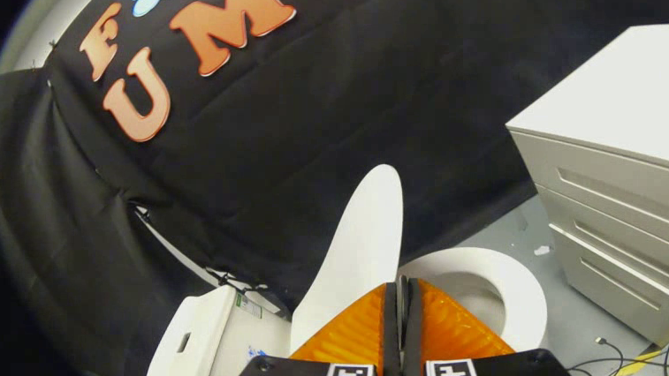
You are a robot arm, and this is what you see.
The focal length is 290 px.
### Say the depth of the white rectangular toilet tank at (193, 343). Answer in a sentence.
Seen from the camera, the white rectangular toilet tank at (193, 343) lies at a depth of 42.1 centimetres.

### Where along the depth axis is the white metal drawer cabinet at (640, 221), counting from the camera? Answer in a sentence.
In this image, the depth of the white metal drawer cabinet at (640, 221) is roughly 21.1 centimetres.

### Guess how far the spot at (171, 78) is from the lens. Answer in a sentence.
The spot at (171, 78) has a depth from the camera of 90.9 centimetres.

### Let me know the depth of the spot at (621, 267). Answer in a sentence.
Relative to the camera, the spot at (621, 267) sits at a depth of 29.6 centimetres.

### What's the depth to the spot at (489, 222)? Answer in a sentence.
The distance from the camera to the spot at (489, 222) is 118.4 centimetres.

